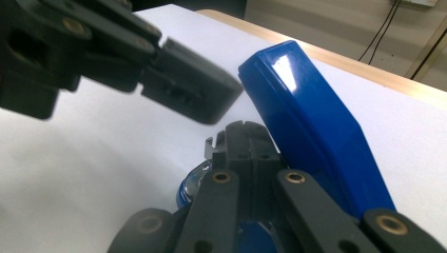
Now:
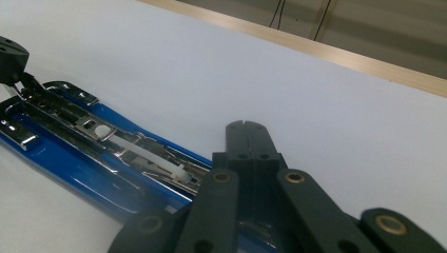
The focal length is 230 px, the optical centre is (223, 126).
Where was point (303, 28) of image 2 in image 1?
[398, 65]
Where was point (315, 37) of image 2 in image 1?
[413, 76]
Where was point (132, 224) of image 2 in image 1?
on the gripper
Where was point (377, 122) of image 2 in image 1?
out of view
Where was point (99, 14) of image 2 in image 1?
[236, 54]
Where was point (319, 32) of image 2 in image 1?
[421, 70]
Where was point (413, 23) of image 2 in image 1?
out of view
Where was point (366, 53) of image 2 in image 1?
out of view
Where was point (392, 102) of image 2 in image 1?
out of view
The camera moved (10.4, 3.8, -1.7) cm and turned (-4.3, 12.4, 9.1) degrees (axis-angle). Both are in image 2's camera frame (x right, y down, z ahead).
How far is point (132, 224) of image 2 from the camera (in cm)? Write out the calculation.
Same point in image 1: it moves with the camera, so can't triangulate
Estimated depth ≈ 5.5 cm
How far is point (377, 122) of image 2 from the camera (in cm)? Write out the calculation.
Same point in image 1: out of view, so can't triangulate
Estimated depth ≈ 20.1 cm
